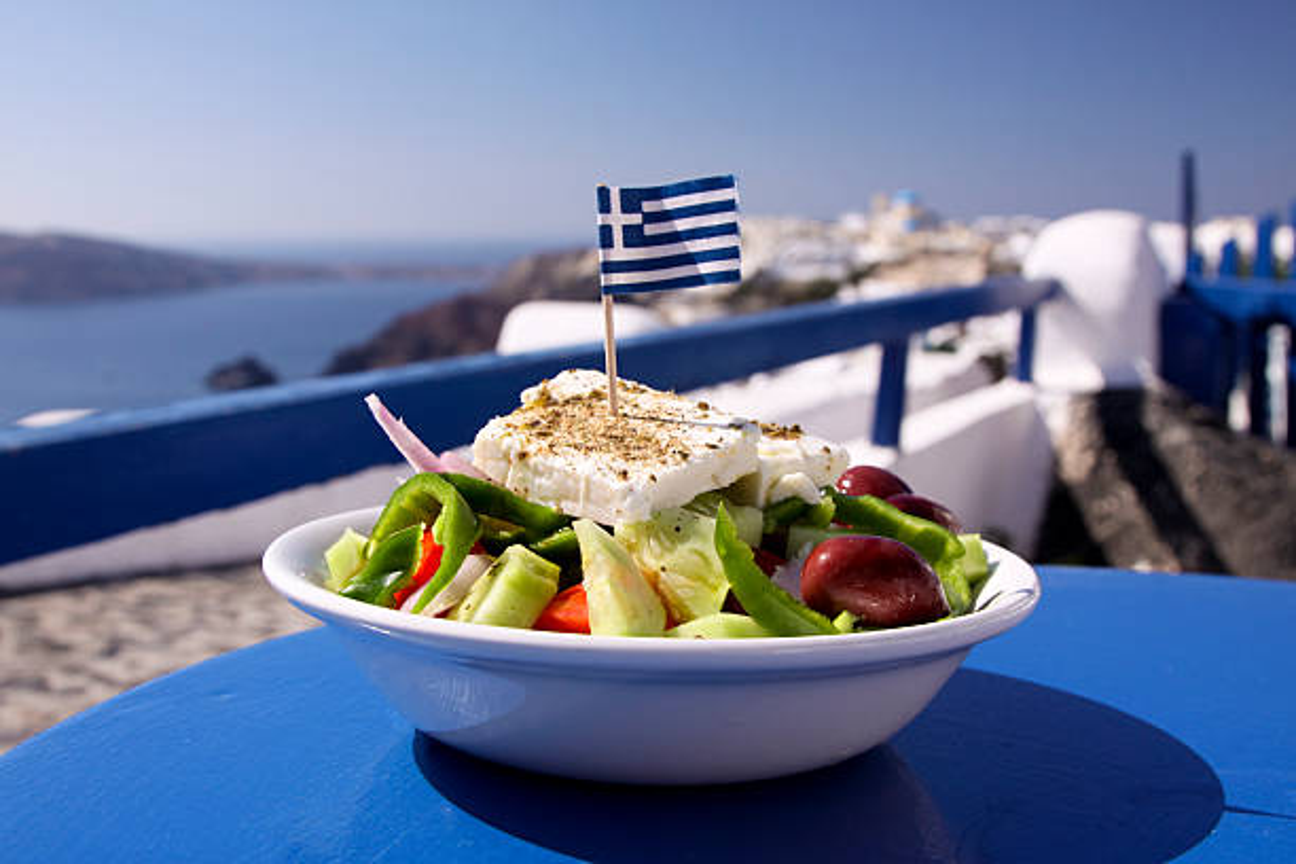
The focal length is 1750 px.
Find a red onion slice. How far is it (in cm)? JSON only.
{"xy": [403, 439], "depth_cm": 41.6}
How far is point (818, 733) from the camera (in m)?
0.36
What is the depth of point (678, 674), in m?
0.34
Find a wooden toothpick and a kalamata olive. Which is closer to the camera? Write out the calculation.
Wooden toothpick: pixel (610, 354), depth ≈ 42.9 cm
Kalamata olive: pixel (873, 581), depth ≈ 36.4 cm
Depths: 36.4 < 42.9
Answer: kalamata olive
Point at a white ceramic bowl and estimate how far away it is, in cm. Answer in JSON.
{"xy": [644, 680], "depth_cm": 33.8}
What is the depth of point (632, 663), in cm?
33.0
